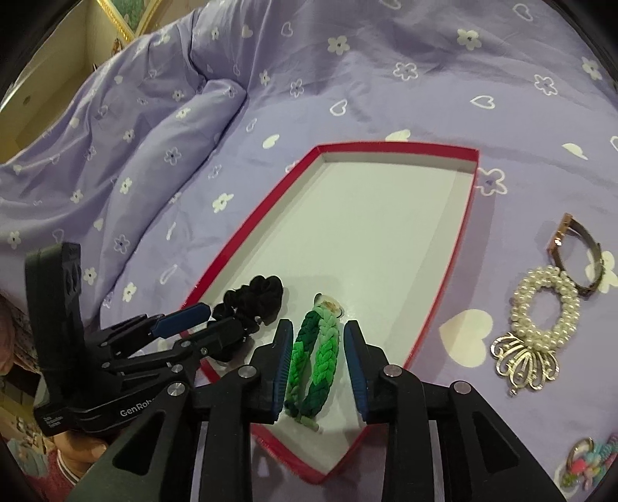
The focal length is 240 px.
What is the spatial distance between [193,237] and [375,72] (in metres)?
0.42

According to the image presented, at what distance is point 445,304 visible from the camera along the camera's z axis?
0.14 meters

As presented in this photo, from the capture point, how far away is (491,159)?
182 mm

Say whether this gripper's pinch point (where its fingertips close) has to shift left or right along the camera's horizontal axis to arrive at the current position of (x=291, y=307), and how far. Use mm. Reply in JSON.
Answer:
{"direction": "left", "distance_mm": 20}

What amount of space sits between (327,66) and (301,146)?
0.651 feet

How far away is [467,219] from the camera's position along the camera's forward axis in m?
0.16

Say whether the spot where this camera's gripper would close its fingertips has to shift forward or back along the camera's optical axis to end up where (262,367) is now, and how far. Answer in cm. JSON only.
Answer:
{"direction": "back", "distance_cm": 4.3}

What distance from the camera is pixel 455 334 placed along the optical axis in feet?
0.41

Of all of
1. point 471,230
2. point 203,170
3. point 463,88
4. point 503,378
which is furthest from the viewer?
point 203,170

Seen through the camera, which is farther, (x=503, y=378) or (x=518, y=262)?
(x=518, y=262)

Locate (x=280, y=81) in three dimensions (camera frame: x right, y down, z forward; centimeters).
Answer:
(-7.8, -42.7, 42.7)

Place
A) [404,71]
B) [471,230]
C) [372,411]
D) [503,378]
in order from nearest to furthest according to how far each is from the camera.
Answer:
[372,411], [503,378], [471,230], [404,71]

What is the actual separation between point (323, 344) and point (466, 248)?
128 millimetres

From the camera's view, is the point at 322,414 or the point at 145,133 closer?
the point at 322,414

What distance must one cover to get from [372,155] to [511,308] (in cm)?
22.2

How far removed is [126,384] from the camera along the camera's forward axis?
0.09 metres

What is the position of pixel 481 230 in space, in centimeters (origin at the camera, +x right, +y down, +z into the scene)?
(13.4, -2.8, 15.6)

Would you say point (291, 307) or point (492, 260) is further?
point (291, 307)

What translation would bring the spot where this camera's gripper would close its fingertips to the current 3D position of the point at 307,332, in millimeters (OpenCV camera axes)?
(-6, 10, 32)

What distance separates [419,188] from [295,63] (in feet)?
1.37

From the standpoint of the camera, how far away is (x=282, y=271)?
22.7 centimetres

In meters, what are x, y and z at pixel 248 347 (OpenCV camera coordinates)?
(-0.056, 0.070, 0.190)

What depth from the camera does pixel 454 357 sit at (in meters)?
0.12

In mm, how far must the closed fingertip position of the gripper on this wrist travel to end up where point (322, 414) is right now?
61

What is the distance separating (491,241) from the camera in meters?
0.15

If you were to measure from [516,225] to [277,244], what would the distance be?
234 mm

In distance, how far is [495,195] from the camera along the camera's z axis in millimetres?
164
